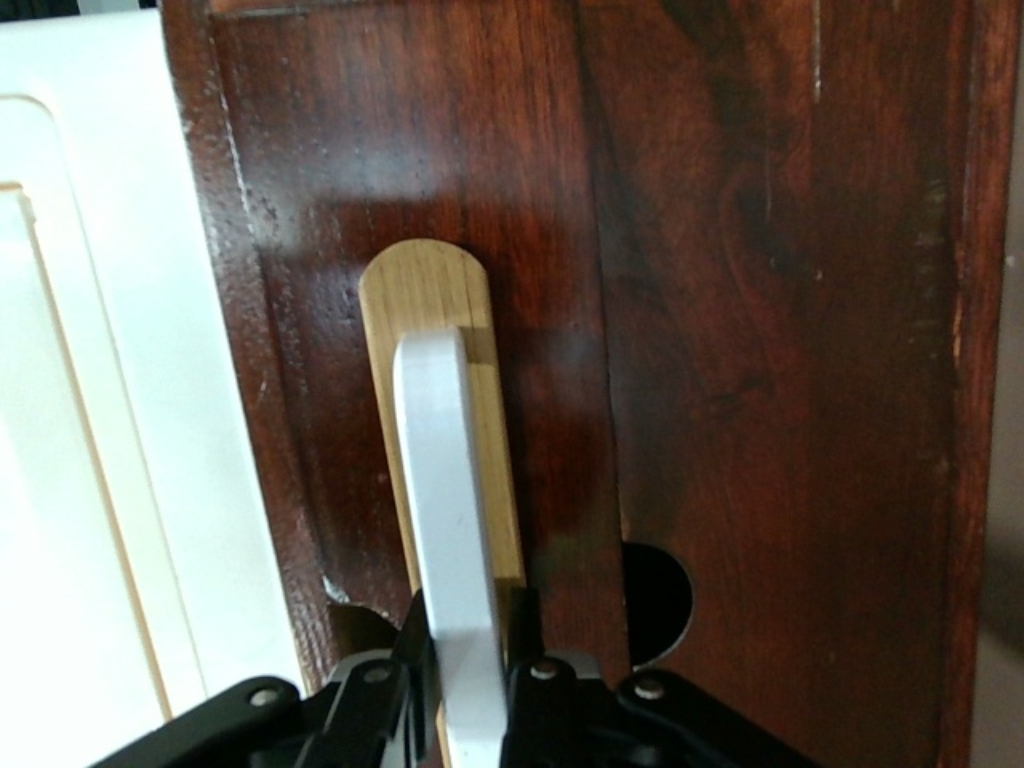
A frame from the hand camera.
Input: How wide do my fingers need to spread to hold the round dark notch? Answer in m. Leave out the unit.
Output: 0.020
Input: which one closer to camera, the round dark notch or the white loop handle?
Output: white loop handle
